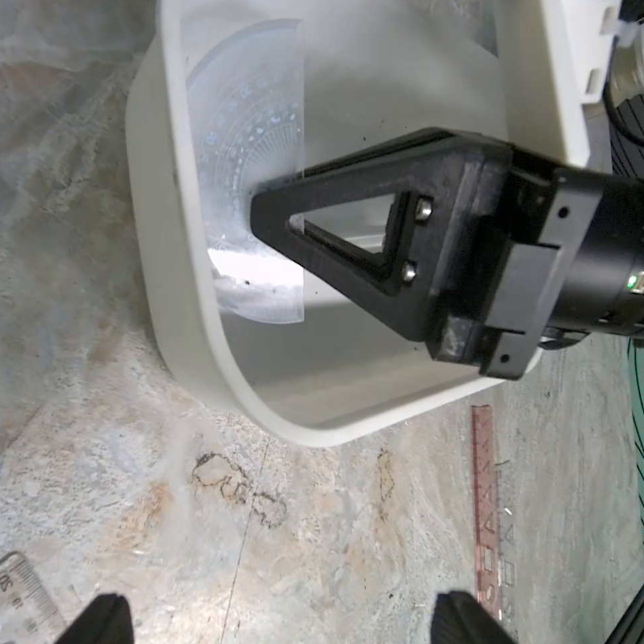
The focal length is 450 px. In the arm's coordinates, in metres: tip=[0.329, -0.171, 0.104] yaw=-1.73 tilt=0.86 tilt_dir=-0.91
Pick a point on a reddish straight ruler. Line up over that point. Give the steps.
Reddish straight ruler: pixel (485, 426)
Where the gripper would land: (124, 527)
Offset right in the image ≈ 0.279 m
Offset up in the image ≈ 0.033 m
Image right, in the arm's axes = (cos(yaw), sin(yaw)) = (cos(-1.73), sin(-1.73)) = (-0.159, -0.987)
Image up, in the arm's axes = (-sin(yaw), cos(yaw)) = (0.987, -0.159)
Move = offset right × image right + offset up × image up = 0.279 × (-0.159, -0.987) + 0.033 × (0.987, -0.159) = (-0.012, -0.281) m
New position = tip + move = (0.329, -0.171) + (-0.012, -0.281) = (0.317, -0.452) m
Distance to move = √((-0.012)² + (-0.281)²) = 0.281 m
Lined up already (within 0.02 m)? 0.281 ≥ 0.02, so no
